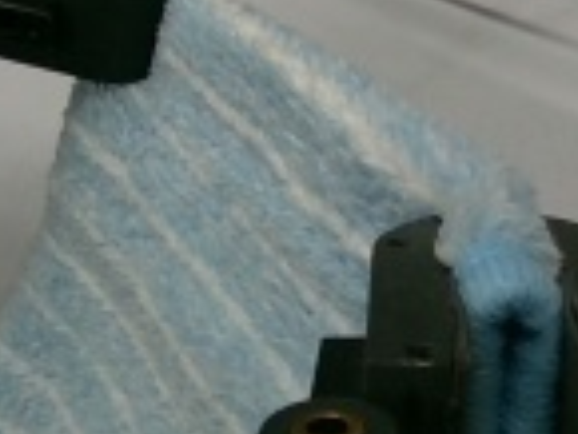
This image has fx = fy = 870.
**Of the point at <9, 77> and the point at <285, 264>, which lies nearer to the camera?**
point at <285, 264>

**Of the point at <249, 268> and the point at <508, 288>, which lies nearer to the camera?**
point at <508, 288>

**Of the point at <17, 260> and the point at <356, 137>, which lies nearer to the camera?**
point at <356, 137>

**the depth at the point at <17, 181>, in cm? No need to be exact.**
34

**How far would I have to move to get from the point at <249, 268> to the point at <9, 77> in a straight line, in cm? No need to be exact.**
27

